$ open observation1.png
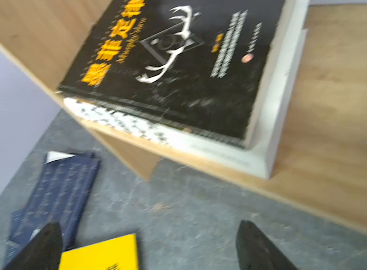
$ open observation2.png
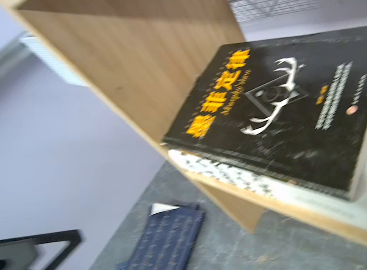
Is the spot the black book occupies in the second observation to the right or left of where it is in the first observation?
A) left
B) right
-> B
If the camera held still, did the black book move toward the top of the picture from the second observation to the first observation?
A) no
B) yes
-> B
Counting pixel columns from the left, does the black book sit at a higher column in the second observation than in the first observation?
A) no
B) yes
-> B
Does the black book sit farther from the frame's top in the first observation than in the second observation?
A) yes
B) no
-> B
